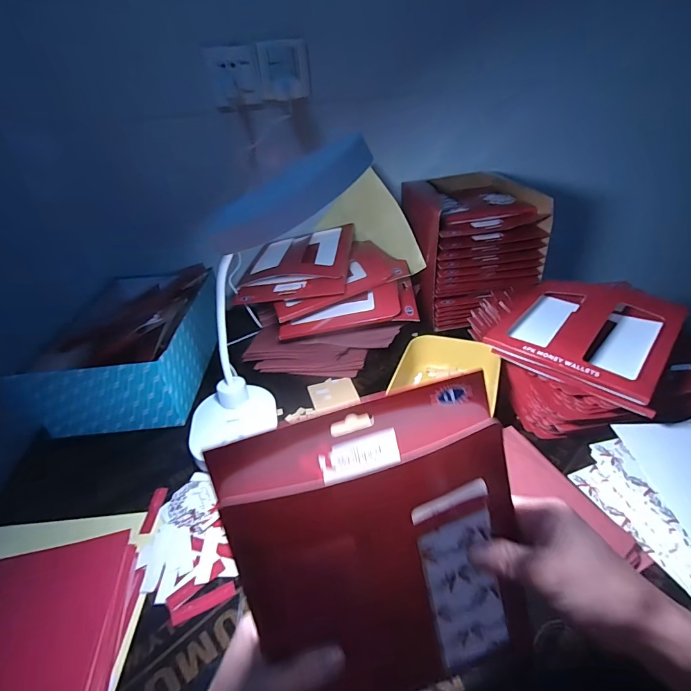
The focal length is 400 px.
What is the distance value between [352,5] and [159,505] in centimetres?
120.2

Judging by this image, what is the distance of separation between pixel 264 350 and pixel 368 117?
28.99 inches

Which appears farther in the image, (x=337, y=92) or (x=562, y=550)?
(x=337, y=92)

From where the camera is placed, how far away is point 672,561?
38.3 centimetres

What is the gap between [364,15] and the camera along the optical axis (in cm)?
100.5

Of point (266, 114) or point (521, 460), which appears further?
point (266, 114)

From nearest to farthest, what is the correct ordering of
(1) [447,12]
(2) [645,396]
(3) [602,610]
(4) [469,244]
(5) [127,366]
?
(3) [602,610]
(2) [645,396]
(5) [127,366]
(4) [469,244]
(1) [447,12]

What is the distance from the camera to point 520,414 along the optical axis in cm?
57.0

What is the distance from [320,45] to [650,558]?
1.300m

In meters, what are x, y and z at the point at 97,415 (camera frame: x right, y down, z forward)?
(-0.363, 0.102, 0.579)

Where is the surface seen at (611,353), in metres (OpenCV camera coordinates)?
(0.347, 0.010, 0.517)

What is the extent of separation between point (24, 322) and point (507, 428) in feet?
2.252

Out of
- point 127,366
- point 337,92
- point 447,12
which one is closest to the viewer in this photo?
point 127,366

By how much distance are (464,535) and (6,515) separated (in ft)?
1.861

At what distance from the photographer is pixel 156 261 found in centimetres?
75.4

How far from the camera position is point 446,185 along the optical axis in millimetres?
876

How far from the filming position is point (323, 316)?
680 millimetres

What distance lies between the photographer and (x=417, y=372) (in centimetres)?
66.5

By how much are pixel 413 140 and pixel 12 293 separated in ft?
3.000

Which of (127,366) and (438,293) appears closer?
(127,366)

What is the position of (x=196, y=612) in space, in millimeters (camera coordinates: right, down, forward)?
(-144, 259, 383)

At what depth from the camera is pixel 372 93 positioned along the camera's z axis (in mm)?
1057

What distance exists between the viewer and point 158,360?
548 mm
